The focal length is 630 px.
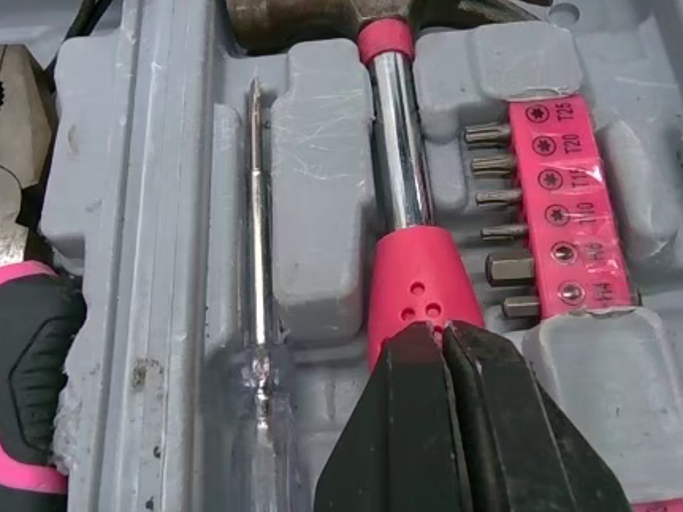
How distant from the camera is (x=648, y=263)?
112mm

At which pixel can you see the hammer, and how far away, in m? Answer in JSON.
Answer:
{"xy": [400, 137], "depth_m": 0.127}

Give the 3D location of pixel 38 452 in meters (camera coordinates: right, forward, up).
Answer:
(-0.050, 0.105, -0.033)

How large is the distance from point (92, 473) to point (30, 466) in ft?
0.041

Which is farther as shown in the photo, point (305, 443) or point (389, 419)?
point (305, 443)

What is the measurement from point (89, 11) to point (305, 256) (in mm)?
80

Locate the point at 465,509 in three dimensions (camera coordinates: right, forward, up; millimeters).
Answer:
(12, 59, -25)

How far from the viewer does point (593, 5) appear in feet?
0.490

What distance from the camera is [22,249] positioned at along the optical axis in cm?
12.4

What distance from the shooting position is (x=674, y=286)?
0.381ft

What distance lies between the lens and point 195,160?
124mm

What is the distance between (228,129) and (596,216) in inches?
2.92

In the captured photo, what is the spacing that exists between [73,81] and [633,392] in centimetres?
12.7

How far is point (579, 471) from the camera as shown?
6.2 cm

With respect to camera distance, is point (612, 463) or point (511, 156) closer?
point (612, 463)

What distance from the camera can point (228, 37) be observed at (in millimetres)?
149

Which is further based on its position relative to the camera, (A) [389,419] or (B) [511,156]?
(B) [511,156]

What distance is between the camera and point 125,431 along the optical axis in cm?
10.2
